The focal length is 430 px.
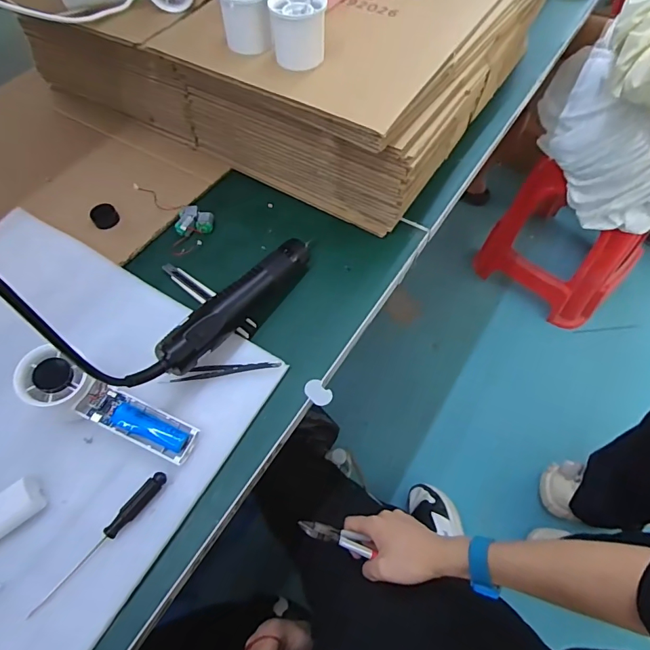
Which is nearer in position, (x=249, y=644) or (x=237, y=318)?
(x=237, y=318)

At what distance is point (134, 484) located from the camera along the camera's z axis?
366 millimetres

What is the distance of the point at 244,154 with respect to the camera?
1.812 ft

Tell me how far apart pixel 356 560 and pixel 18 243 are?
55.6 centimetres

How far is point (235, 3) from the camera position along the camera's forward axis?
429 millimetres

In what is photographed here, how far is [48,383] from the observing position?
36.9 centimetres

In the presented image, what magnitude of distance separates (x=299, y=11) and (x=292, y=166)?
152 millimetres

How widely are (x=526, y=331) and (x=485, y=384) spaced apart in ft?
0.784

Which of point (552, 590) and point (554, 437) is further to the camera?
point (554, 437)

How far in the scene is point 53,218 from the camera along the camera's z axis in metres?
0.529

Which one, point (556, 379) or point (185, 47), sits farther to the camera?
point (556, 379)

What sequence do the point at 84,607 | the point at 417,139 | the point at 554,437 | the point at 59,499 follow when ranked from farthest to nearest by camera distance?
the point at 554,437
the point at 417,139
the point at 59,499
the point at 84,607

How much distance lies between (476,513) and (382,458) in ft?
0.859

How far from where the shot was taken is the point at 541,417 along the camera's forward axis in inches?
44.66

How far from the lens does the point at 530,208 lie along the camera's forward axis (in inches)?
45.16

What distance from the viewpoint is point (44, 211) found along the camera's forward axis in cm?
53.8

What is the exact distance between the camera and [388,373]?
1.233 m

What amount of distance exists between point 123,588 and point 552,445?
3.527ft

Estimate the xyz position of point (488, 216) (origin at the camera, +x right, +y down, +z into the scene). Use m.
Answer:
(0.560, -0.372, 1.508)

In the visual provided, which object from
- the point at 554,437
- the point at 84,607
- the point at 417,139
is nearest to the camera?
the point at 84,607

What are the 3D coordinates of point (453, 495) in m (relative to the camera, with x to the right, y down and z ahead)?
(0.323, 0.428, 1.092)

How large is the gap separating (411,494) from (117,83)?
965 mm

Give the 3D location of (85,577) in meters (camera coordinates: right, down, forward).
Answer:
(-0.190, 0.200, 0.337)
